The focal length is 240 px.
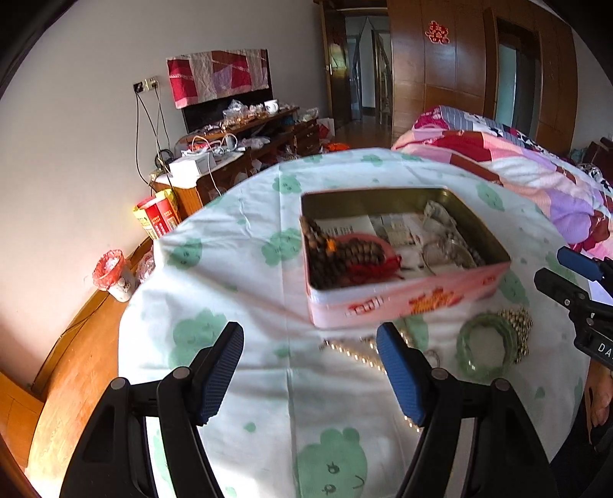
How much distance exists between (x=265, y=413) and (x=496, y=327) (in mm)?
205

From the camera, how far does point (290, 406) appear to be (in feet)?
0.448

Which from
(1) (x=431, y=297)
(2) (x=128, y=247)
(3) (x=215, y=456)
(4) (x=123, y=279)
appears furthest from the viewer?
(2) (x=128, y=247)

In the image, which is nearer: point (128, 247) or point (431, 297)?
point (431, 297)

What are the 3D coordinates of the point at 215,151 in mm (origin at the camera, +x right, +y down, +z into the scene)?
(-535, -646, 1164)

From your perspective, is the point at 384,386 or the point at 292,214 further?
the point at 292,214

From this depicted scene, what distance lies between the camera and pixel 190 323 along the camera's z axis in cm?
18.6

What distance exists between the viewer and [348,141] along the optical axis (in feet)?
8.453

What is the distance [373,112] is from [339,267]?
508.5cm

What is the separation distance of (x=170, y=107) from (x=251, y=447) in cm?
162.8

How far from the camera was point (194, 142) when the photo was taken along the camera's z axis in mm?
1206

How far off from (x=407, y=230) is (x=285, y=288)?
6.48 inches

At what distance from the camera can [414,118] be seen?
2.351 metres

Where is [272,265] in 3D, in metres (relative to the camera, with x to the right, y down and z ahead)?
(-0.038, 0.002, 0.246)

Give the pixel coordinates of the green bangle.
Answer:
[484,346]

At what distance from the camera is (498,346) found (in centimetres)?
14.8

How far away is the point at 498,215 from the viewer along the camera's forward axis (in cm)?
27.9

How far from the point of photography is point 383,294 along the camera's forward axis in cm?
16.3
